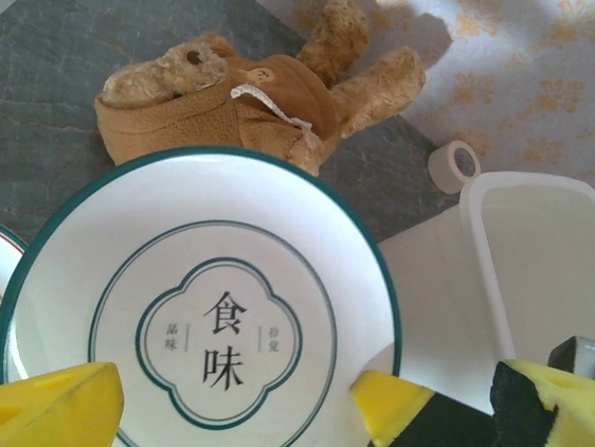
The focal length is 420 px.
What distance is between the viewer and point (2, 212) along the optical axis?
313mm

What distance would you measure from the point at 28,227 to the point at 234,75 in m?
0.203

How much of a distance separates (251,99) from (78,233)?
0.200 meters

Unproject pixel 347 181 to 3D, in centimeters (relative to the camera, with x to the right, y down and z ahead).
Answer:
(6.0, -5.0, 49.8)

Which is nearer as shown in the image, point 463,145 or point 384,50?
point 384,50

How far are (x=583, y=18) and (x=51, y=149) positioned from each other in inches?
20.20

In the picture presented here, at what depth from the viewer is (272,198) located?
0.220 metres

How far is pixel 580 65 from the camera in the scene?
0.451m

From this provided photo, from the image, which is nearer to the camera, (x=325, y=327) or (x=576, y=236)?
(x=325, y=327)

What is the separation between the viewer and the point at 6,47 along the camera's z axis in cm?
34.8

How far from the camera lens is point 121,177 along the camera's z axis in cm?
19.1

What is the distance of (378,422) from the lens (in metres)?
0.184

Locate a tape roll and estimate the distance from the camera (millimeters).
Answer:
(454, 166), 555 millimeters

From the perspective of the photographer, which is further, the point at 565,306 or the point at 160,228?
the point at 565,306

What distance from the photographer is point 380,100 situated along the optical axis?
0.406m

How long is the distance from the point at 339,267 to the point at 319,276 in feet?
0.039

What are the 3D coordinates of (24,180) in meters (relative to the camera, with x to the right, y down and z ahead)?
(-0.215, -0.034, 0.326)

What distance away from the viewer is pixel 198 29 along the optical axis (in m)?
0.451
